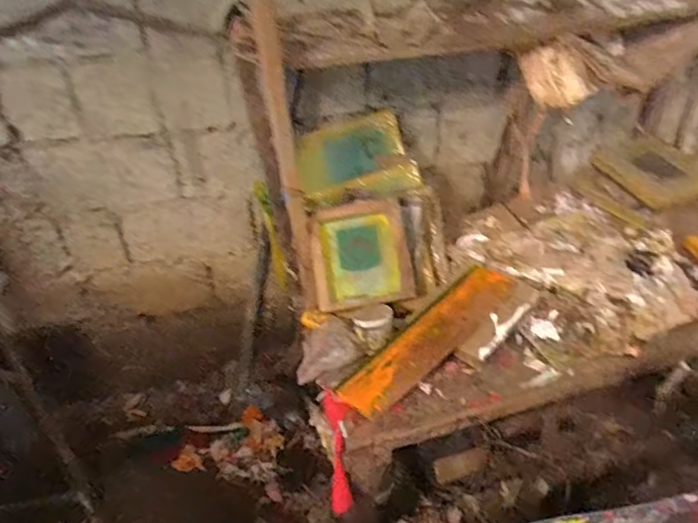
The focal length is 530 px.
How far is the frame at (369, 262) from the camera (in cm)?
138.5
